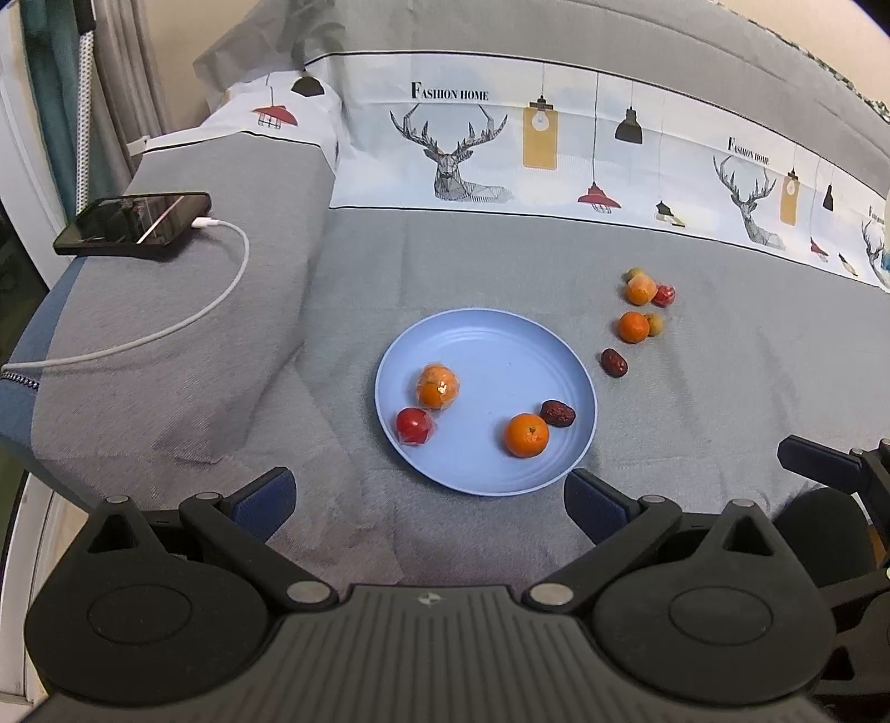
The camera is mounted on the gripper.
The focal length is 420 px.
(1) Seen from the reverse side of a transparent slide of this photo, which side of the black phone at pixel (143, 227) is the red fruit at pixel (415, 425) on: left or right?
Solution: Left
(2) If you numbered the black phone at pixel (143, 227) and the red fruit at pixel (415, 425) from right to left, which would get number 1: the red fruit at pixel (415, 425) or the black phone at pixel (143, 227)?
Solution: The red fruit
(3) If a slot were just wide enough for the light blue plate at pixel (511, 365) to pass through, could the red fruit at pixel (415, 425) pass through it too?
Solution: Yes
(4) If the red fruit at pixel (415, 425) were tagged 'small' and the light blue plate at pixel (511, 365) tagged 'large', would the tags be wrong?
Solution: No
